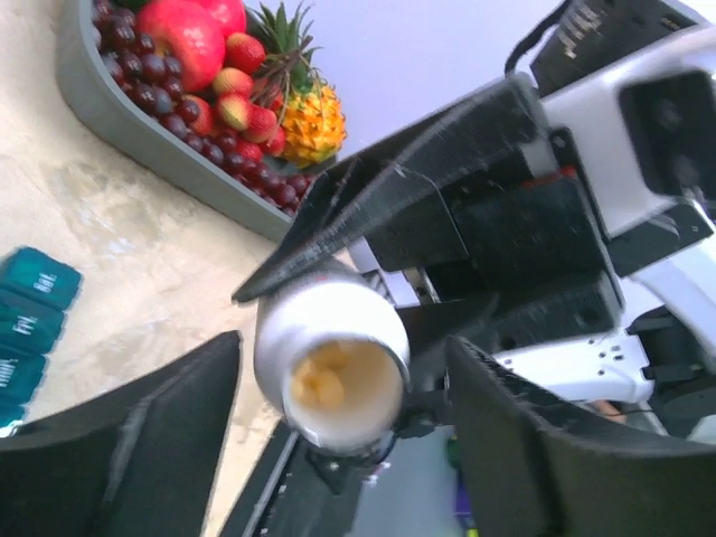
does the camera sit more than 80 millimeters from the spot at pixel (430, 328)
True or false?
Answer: true
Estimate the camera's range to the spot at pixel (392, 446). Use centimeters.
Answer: 60.4
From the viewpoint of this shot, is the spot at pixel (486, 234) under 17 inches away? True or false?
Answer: true
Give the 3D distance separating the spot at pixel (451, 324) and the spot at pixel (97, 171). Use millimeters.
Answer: 311
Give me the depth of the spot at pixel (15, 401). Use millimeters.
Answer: 228
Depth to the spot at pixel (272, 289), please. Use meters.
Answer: 0.151
